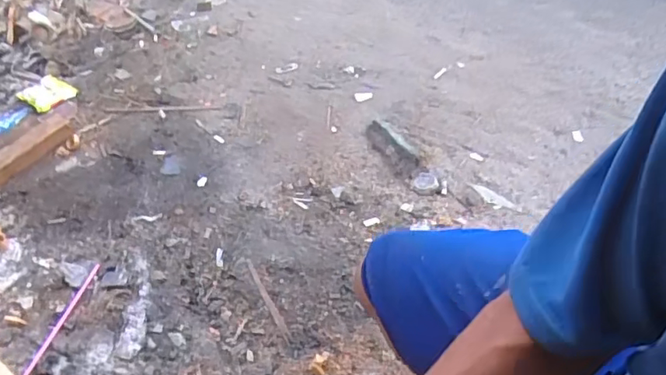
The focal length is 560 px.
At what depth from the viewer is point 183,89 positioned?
1341mm

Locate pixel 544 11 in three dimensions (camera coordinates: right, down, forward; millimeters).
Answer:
(559, -468, 1559)

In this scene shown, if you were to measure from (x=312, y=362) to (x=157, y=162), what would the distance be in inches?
22.78

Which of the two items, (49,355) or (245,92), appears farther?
(245,92)

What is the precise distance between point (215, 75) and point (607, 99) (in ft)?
2.926

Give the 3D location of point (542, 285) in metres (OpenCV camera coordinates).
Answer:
(0.140, 0.066, 0.386)

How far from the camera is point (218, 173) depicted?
1.150 metres

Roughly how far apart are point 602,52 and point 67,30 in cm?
135.9

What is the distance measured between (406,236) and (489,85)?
792mm

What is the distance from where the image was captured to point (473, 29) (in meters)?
1.484

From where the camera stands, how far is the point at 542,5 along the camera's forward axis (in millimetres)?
1585

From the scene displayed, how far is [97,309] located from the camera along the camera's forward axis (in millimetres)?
919

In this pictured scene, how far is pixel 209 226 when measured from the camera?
3.427 ft

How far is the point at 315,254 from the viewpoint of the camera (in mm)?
983

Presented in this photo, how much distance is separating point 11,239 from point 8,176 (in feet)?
0.534

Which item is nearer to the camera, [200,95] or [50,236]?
[50,236]

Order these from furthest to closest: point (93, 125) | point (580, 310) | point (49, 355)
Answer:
point (93, 125)
point (49, 355)
point (580, 310)

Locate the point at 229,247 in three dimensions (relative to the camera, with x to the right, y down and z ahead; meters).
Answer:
(-0.193, 0.110, 1.013)

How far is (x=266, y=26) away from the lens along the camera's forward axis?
1504 millimetres

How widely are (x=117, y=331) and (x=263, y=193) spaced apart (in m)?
0.384

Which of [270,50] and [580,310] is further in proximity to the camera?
[270,50]

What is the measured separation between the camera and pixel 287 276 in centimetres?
95.2

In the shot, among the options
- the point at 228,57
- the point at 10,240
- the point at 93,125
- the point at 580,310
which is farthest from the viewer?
the point at 228,57
